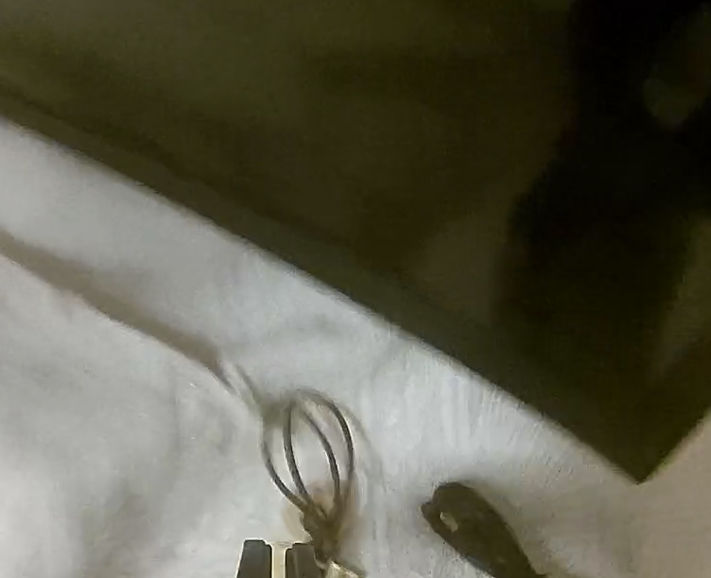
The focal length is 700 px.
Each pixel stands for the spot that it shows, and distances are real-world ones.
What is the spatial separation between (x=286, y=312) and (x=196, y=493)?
0.068 meters

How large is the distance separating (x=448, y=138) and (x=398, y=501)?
0.142 m

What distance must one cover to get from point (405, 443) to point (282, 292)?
6.6 cm

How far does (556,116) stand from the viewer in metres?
0.109

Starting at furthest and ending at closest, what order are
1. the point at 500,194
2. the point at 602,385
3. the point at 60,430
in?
1. the point at 60,430
2. the point at 602,385
3. the point at 500,194

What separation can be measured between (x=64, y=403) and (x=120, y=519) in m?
0.042

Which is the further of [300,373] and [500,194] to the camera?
[300,373]

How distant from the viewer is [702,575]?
21.1cm

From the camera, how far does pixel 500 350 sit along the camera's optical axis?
0.163 metres

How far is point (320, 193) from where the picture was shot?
159 millimetres

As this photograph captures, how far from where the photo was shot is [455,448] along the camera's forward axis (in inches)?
9.10

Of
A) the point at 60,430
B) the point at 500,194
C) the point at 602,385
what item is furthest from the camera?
the point at 60,430

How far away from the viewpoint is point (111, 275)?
24.6cm

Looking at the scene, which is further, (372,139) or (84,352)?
(84,352)

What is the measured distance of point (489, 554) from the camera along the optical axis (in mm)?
218

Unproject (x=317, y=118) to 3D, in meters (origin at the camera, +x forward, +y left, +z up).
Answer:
(0.140, 0.007, 0.035)

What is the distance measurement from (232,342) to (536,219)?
136mm

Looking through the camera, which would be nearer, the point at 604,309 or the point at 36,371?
the point at 604,309

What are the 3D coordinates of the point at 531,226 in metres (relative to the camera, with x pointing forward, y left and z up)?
(0.130, -0.033, 0.012)

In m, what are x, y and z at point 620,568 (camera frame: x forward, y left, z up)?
(0.216, -0.093, -0.091)

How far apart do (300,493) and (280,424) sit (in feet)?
0.080

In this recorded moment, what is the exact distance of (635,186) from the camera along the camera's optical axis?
110mm

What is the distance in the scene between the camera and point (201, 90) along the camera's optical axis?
153mm
